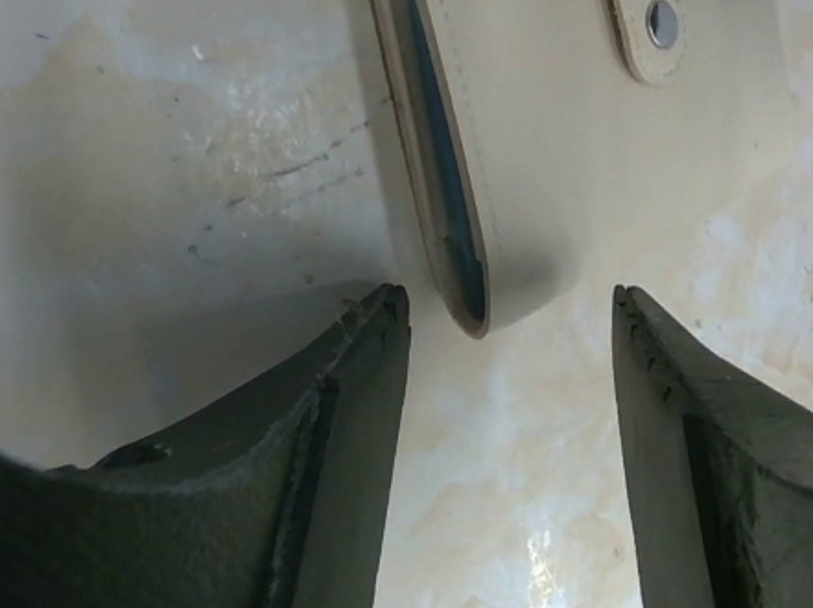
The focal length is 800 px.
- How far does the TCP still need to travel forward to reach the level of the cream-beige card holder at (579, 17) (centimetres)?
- Approximately 4.5 centimetres.
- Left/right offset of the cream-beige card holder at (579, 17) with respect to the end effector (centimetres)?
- Right 1.5 centimetres.
